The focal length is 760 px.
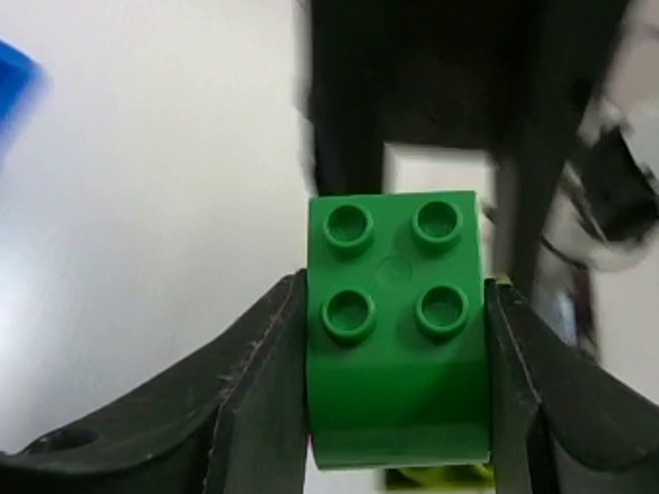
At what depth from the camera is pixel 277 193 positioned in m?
0.56

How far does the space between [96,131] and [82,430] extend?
45.1cm

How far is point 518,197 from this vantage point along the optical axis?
189 millimetres

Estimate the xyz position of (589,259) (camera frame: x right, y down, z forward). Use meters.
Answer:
(0.228, 0.011, 0.646)

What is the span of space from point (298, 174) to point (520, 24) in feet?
1.30

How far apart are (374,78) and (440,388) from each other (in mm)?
82

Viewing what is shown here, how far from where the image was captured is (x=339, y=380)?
133mm

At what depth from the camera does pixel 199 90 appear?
56.9 centimetres

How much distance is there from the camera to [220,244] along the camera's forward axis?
51.7 cm

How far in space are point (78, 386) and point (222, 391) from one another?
35.8 cm

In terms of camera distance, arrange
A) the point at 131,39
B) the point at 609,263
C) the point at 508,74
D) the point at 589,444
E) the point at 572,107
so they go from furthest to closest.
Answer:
the point at 609,263 → the point at 131,39 → the point at 508,74 → the point at 572,107 → the point at 589,444

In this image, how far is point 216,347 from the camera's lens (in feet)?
0.36

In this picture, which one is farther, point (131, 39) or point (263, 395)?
point (131, 39)

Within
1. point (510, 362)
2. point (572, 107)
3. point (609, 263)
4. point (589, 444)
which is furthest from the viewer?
point (609, 263)

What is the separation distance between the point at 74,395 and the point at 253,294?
130mm

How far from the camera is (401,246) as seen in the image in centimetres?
14.0

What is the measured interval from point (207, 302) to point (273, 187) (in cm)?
11.1

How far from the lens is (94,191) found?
488 millimetres

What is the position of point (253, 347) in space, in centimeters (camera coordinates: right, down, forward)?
(-1.0, 1.4, 11.0)

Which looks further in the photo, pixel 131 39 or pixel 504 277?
pixel 131 39

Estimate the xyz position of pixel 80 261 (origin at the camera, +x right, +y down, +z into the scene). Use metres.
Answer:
(-0.141, 0.008, 0.462)

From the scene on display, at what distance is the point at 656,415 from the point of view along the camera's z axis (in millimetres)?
78
